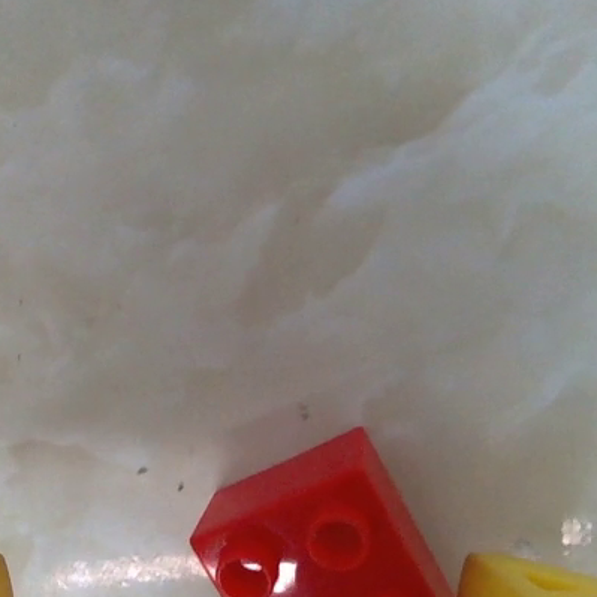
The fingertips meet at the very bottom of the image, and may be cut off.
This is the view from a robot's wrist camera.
Question: What is the distance between the camera and the red studded plastic brick seen at (313, 552)? In m, please. Use a full sentence.
Answer: From the lens, the red studded plastic brick seen at (313, 552) is about 0.087 meters away.

Question: The red studded plastic brick seen at (313, 552) sideways from the fingers: how far? In m, please. Use a full sentence.
Answer: To be in line with the red studded plastic brick seen at (313, 552), the fingertips should slide 0.011 meters to the right.

Question: Teleop check: in the wrist view, should I jog up or down to line up with the red studded plastic brick seen at (313, 552), and how far? In m, please. Use a full sentence.
Answer: Relative to where the jaws point in the wrist view, the red studded plastic brick seen at (313, 552) is 0.009 meters up.

